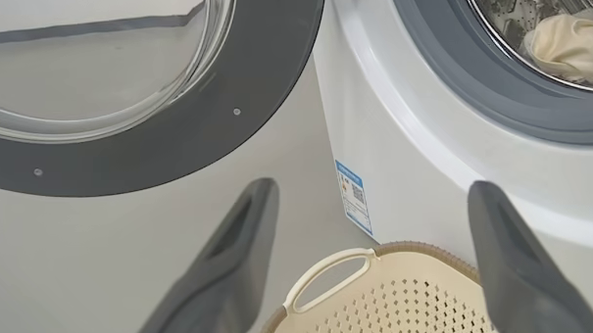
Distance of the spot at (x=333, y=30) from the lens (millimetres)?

555 mm

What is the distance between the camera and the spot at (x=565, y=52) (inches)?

16.1 in

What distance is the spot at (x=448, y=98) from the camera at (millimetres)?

459 mm

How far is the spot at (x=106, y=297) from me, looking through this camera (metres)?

0.767 m

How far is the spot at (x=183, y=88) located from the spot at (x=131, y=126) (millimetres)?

66 mm

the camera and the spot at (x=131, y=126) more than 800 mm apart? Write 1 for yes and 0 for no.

0

